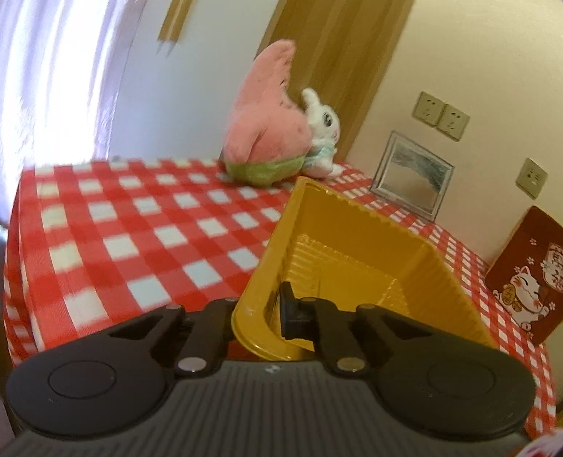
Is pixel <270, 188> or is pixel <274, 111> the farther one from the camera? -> pixel <270, 188>
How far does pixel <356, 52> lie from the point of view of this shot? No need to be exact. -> 57 centimeters
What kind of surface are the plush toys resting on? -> They rest on a surface covered with a red and white checkered cloth.
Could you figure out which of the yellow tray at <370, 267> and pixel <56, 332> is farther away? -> the yellow tray at <370, 267>
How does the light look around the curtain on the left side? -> The curtain on the left looks bright and washed out, as if light is coming through it.
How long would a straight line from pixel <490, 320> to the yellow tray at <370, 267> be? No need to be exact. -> 30 centimeters
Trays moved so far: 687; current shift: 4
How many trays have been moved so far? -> 687 trays
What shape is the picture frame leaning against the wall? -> The frame is rectangular.
